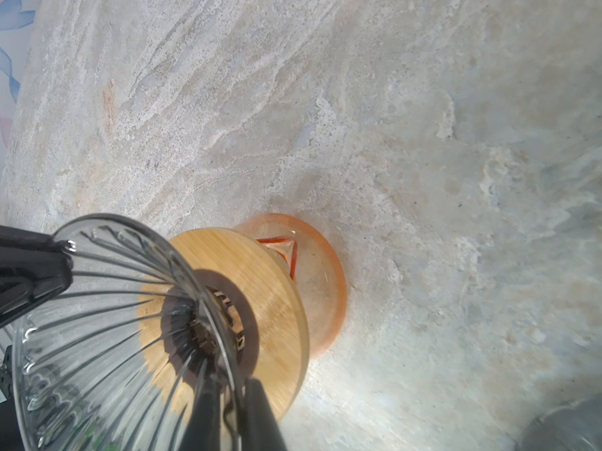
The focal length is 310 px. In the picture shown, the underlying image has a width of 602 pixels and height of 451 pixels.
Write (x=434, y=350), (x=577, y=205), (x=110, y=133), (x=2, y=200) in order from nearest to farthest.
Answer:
(x=577, y=205), (x=434, y=350), (x=110, y=133), (x=2, y=200)

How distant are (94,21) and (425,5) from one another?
1.111 ft

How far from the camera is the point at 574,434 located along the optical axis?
0.176 metres

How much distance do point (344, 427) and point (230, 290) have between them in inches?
5.89

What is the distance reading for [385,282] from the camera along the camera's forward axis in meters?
0.226

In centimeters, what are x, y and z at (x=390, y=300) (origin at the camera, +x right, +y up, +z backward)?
(5.5, -4.6, -22.5)

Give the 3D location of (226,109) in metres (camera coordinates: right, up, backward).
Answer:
(-0.066, 0.094, -0.261)

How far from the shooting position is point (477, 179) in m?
0.210

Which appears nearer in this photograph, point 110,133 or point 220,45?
point 220,45

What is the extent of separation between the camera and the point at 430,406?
0.219 metres

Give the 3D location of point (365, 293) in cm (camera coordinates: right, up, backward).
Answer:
(4.1, -4.3, -22.9)

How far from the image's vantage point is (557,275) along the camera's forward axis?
0.201 meters

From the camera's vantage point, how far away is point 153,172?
0.288 metres

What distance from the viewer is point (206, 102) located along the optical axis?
0.876ft

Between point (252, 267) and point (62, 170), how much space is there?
34.3cm

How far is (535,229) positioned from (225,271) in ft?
0.561

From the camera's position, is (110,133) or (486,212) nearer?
(486,212)

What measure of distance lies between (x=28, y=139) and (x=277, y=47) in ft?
1.211

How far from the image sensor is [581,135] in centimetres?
19.7

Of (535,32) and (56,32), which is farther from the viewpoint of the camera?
(56,32)

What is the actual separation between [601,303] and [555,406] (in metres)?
0.056

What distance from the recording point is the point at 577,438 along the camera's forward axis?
17.5cm

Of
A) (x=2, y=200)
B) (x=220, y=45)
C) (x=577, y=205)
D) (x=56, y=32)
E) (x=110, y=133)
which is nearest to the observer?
(x=577, y=205)
